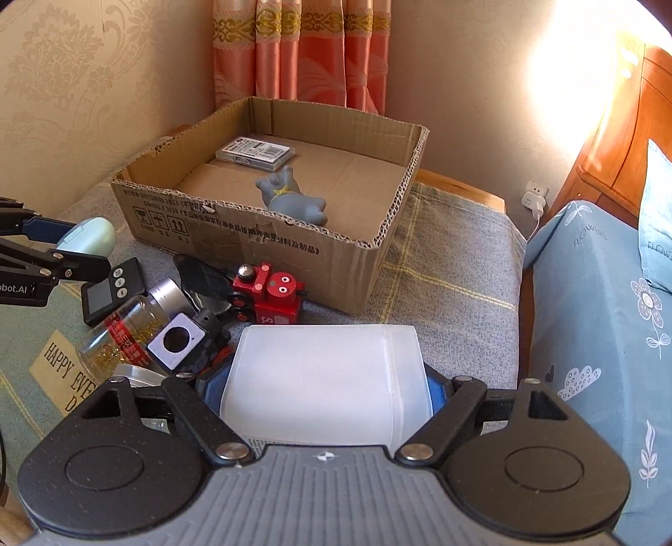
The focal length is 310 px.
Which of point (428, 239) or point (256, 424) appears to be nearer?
point (256, 424)

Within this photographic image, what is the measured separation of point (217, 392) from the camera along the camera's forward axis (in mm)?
104

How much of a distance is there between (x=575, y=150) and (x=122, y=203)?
121.5cm

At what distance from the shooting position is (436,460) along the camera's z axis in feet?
0.18

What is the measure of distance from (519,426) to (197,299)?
0.23 m

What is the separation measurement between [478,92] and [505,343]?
35.92 inches

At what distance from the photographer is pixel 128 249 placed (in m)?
0.28

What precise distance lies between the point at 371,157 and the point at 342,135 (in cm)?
4.9

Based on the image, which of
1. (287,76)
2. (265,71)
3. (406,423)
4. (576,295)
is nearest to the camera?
(406,423)

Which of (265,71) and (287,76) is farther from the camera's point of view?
(287,76)

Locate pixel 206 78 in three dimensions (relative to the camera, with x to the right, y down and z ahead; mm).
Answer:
(-235, -416, 488)

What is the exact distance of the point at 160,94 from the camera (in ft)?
1.35

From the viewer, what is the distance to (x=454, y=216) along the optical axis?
1.128 ft

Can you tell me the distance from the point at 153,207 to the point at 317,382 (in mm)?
215

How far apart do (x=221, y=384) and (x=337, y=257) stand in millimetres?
115

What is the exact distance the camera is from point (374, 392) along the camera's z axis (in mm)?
105

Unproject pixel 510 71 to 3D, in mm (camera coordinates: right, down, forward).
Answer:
(572, -669, 662)

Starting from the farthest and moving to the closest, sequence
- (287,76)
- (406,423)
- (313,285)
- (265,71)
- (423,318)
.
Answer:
(287,76) > (265,71) > (423,318) > (313,285) > (406,423)

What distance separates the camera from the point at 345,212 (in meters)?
0.30

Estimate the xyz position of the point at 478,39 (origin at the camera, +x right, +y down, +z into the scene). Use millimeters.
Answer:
(462, -750, 631)

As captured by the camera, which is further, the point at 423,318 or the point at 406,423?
the point at 423,318

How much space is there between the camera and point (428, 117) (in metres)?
0.89

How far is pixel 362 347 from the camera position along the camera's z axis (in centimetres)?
11.7
